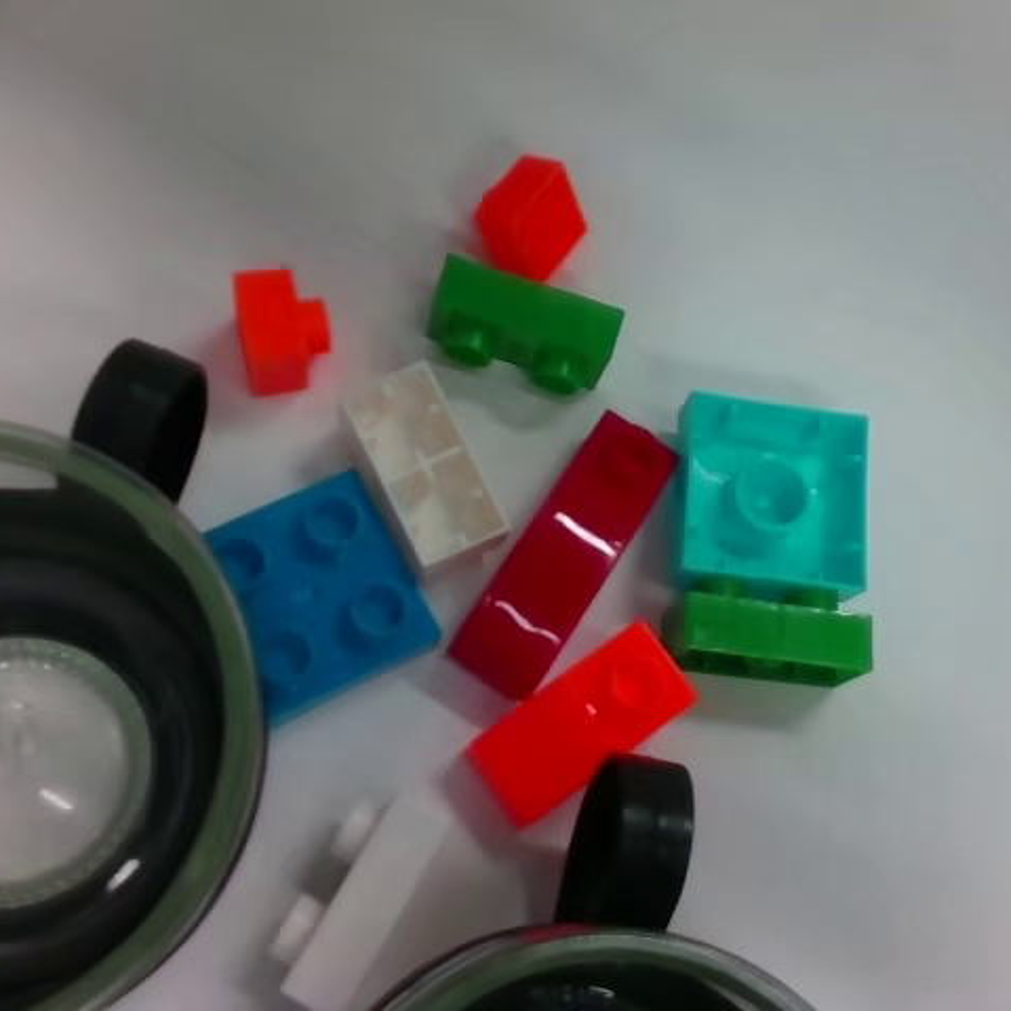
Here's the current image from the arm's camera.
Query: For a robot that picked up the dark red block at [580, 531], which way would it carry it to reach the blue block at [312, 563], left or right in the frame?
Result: left
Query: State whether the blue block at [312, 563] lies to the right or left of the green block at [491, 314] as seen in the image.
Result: left
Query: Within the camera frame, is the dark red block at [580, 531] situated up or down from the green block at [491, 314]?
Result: down
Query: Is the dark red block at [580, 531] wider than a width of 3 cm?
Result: no
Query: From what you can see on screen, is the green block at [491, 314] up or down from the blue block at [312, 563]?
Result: up
